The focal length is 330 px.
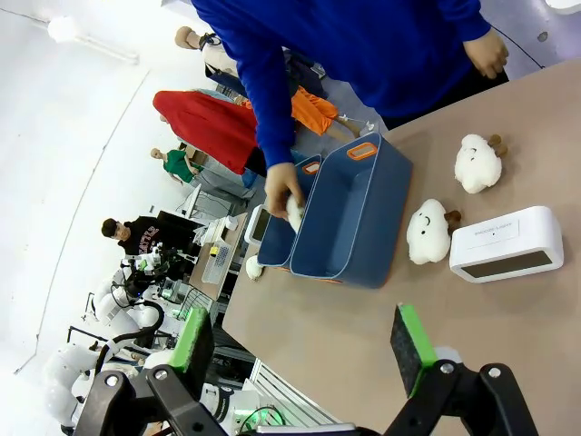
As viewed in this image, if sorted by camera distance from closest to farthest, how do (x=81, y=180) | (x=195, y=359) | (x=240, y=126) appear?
(x=195, y=359) → (x=240, y=126) → (x=81, y=180)

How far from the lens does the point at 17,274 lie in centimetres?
285.5

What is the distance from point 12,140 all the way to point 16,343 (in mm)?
2465

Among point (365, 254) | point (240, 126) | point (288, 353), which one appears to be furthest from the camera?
point (240, 126)

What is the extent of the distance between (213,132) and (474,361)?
96.56 inches

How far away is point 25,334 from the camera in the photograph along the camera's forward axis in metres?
2.754

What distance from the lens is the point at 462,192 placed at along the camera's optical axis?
46.6cm

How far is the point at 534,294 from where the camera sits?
12.27 inches

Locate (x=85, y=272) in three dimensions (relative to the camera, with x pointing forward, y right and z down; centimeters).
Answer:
(331.8, -229.4, 51.3)

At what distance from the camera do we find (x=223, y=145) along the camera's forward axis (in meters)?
2.485

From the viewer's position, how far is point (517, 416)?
0.065m

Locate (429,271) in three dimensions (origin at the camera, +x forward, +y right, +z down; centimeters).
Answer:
(48.0, 22.5, 6.7)

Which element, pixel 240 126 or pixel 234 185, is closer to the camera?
pixel 240 126

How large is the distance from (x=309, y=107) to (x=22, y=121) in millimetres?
3692

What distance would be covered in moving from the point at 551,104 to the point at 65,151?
4474mm

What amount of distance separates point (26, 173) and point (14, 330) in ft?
6.073

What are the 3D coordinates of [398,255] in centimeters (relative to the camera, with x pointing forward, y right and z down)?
(54.7, 19.4, 4.7)

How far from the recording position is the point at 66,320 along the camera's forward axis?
3.070 meters

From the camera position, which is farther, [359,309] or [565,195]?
[359,309]

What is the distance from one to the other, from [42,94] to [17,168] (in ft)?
3.634

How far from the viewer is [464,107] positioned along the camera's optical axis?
1.682ft

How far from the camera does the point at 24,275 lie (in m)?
2.903

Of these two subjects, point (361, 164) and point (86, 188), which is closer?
point (361, 164)
